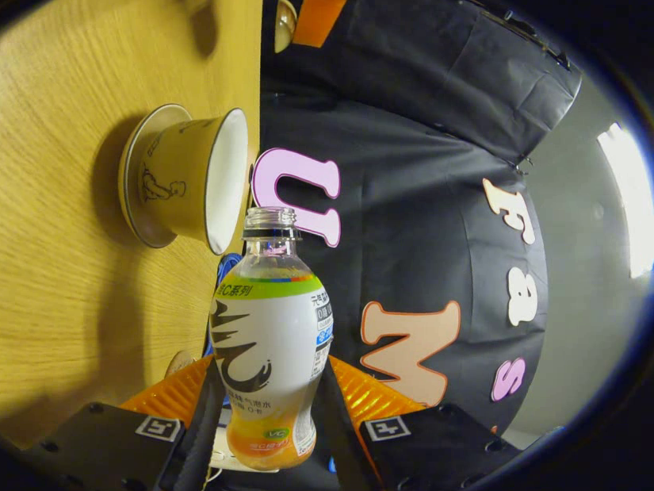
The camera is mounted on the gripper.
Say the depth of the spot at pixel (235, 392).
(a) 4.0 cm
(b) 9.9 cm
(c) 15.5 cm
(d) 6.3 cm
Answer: b
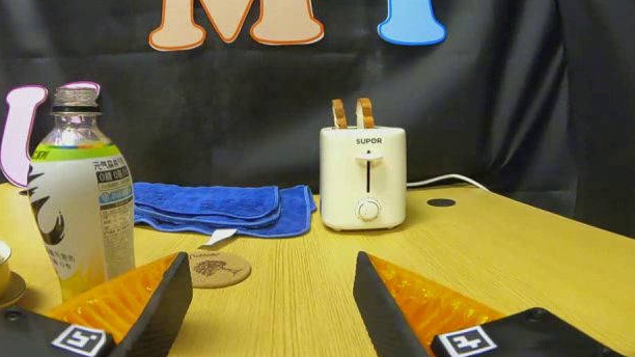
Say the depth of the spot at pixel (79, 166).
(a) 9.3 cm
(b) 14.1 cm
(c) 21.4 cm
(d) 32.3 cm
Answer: b
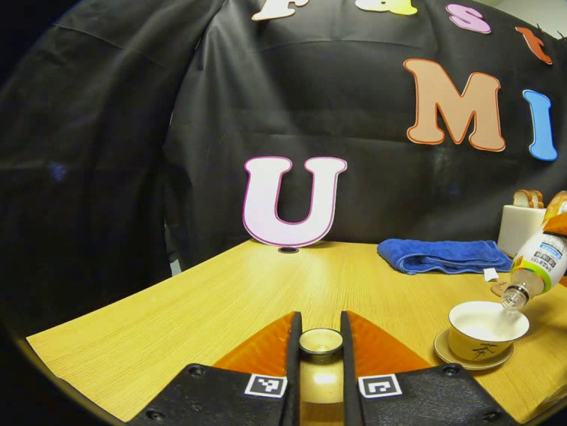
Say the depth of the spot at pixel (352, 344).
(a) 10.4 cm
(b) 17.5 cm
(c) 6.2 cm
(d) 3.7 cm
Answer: a
